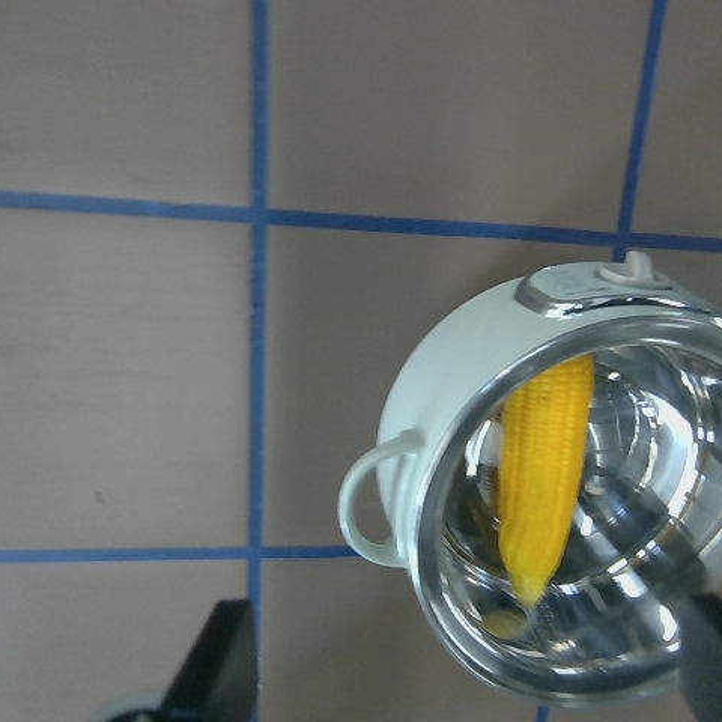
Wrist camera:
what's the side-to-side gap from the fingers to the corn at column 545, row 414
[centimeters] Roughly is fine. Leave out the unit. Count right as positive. 7
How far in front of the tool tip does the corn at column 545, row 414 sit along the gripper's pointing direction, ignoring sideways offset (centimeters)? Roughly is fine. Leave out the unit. 24
